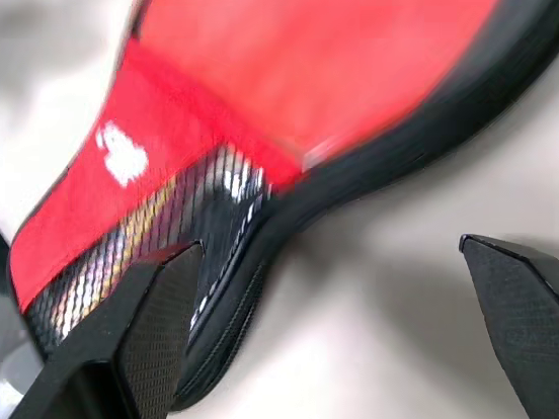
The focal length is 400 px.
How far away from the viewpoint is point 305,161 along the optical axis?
0.389 feet

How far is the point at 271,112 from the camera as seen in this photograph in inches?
5.20

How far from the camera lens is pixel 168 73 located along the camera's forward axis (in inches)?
6.57

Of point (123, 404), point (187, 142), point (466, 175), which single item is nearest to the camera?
point (123, 404)

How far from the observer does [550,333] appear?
0.221ft

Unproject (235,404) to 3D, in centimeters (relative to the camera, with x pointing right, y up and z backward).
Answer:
(-1.5, -6.8, -13.8)

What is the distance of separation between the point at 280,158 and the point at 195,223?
39 millimetres

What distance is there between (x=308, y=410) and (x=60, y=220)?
0.457 feet

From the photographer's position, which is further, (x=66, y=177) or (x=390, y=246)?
(x=66, y=177)

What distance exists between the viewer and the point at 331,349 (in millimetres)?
128

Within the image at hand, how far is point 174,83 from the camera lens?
16.3cm

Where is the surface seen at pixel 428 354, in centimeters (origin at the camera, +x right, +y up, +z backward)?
(4.2, -4.1, -11.1)

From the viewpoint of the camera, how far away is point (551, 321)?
6.7 centimetres

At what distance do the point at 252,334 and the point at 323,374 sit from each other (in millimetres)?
29

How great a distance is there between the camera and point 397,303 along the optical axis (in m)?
0.118

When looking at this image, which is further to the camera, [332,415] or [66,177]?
[66,177]

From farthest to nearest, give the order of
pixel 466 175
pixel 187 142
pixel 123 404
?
pixel 187 142, pixel 466 175, pixel 123 404

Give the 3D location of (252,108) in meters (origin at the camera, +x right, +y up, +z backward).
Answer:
(-0.009, 0.034, -0.138)

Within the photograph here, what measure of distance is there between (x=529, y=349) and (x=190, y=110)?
132 millimetres

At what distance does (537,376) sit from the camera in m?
0.072

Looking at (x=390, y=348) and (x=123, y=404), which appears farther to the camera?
(x=390, y=348)

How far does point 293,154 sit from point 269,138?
0.012 meters
